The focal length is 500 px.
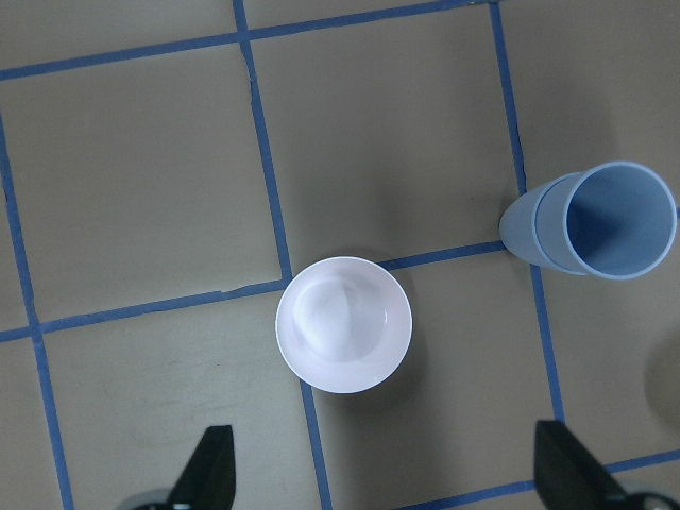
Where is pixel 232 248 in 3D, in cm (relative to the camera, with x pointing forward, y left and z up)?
(47.1, 11.0, 0.5)

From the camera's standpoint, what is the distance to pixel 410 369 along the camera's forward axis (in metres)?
0.485

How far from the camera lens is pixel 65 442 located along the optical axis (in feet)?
1.541

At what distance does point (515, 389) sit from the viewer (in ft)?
1.613

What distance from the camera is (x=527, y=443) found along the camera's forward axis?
495 millimetres

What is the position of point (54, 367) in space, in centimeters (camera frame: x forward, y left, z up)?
(46.7, 27.7, -10.7)

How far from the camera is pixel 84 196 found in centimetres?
46.2

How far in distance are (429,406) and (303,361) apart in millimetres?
134

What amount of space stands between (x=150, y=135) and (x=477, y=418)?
41.5cm

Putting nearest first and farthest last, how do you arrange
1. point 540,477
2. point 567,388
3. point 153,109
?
point 540,477, point 153,109, point 567,388

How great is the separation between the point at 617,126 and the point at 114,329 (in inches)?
20.46

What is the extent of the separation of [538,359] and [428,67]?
303mm

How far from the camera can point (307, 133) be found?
18.46 inches

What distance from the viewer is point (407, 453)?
0.489 m

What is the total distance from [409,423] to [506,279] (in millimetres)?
169

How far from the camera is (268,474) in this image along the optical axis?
48.0 centimetres

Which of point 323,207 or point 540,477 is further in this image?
point 323,207

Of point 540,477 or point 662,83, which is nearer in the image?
point 540,477

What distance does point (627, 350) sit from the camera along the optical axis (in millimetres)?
495

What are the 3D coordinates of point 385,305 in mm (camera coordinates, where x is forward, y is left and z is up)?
(467, -34, -49)

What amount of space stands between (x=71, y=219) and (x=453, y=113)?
0.372 metres

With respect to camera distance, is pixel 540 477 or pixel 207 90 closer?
pixel 540 477

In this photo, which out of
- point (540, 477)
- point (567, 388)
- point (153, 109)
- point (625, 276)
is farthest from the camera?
point (567, 388)
